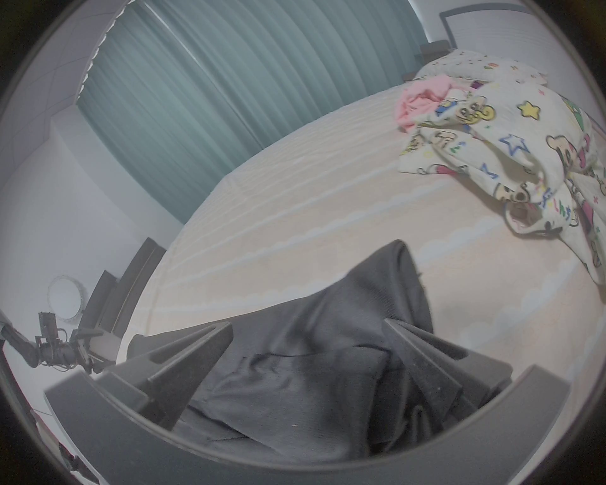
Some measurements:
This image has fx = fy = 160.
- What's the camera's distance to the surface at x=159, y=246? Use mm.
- I'd estimate 1710 mm.
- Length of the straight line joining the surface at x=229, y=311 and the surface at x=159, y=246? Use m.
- That's roughly 2.331 m.
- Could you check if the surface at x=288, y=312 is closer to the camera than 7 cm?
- Nope
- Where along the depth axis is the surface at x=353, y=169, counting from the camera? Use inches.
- 10.2 in from the camera.
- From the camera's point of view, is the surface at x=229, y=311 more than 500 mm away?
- Nope
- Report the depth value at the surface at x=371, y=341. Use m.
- I'd estimate 0.089 m.
